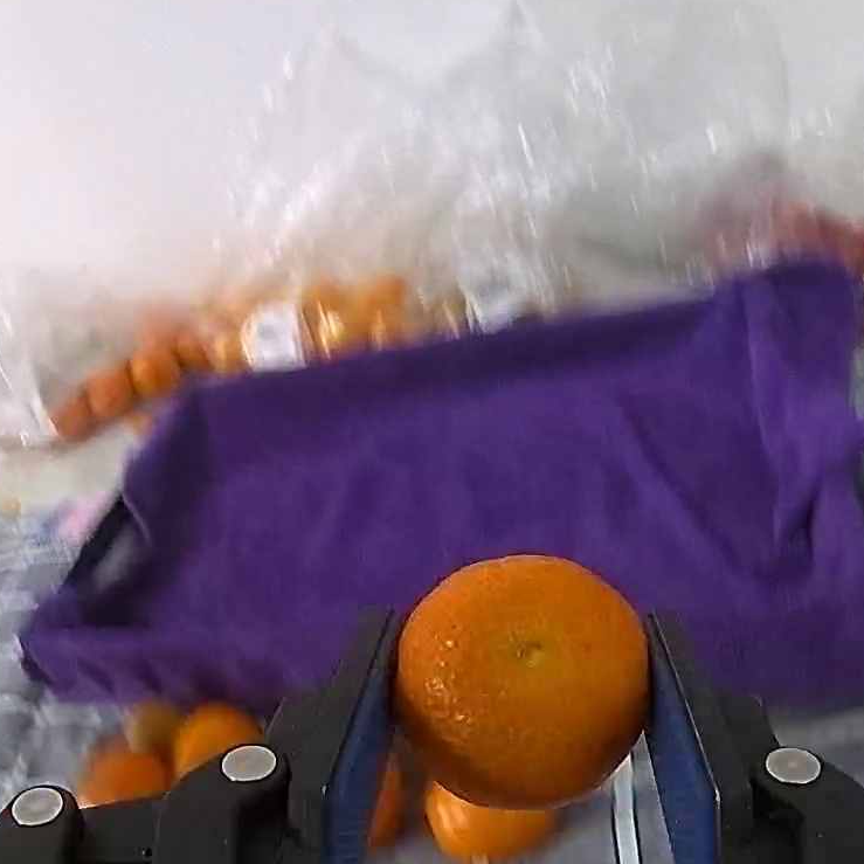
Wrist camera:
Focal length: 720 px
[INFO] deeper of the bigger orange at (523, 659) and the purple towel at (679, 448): The purple towel
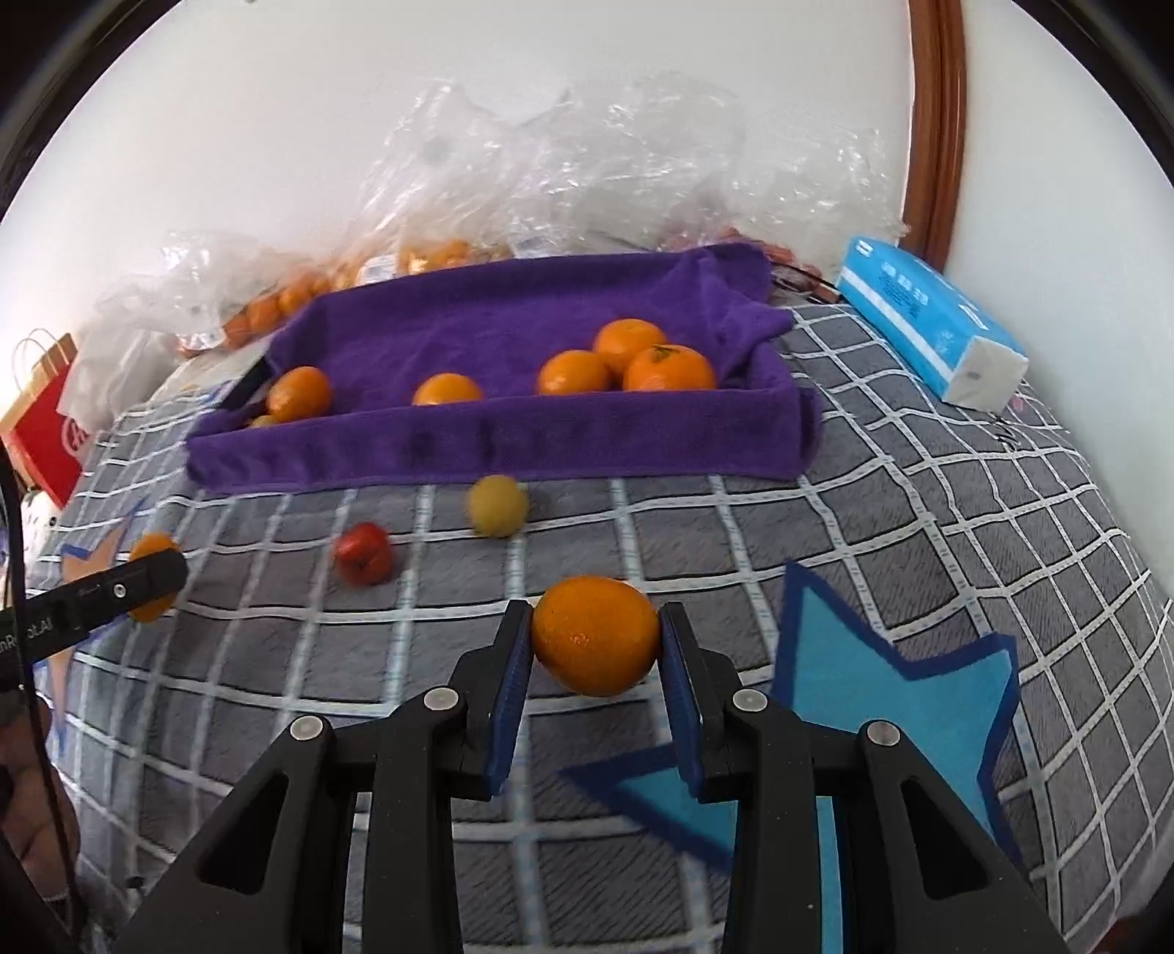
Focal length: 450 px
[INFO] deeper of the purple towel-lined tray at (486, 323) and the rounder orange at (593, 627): The purple towel-lined tray
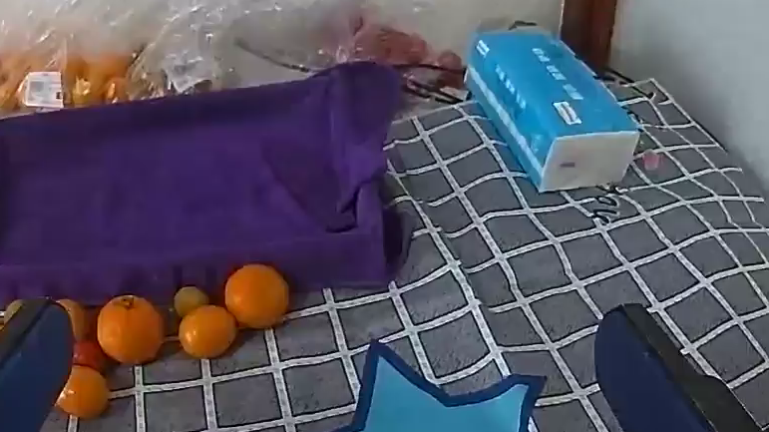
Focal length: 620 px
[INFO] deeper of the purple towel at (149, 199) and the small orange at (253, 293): The purple towel
